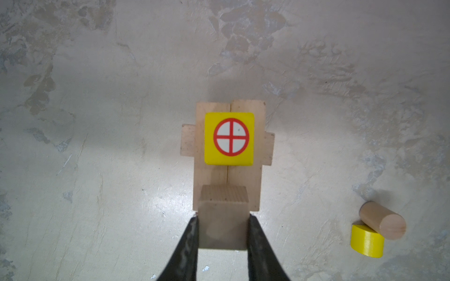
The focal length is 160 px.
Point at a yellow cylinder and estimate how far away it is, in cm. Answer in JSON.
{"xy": [367, 241], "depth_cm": 19.8}
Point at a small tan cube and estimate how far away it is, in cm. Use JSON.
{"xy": [223, 202], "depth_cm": 8.7}
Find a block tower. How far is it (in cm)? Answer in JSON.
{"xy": [246, 180], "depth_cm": 11.3}
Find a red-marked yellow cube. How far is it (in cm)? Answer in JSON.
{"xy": [229, 138], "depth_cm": 9.2}
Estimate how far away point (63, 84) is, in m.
0.22
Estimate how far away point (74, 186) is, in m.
0.23
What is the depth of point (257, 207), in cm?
11.5
